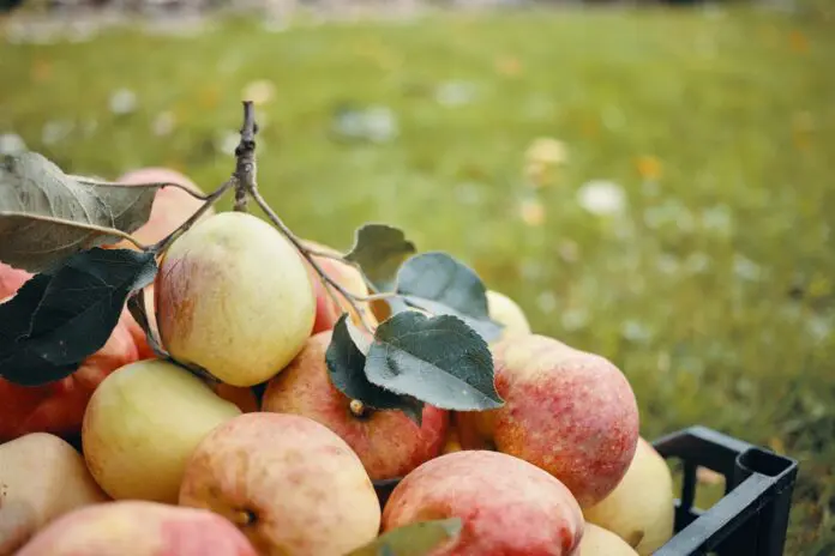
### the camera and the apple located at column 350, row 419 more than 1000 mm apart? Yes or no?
No

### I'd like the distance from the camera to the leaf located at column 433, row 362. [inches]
Around 19.7 in

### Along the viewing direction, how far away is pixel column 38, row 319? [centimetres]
Around 47.7 cm

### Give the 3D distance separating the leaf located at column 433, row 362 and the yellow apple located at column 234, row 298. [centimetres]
Around 8.1 cm

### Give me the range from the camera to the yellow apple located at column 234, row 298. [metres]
Around 0.488 m

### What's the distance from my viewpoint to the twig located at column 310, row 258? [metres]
Around 0.526 m

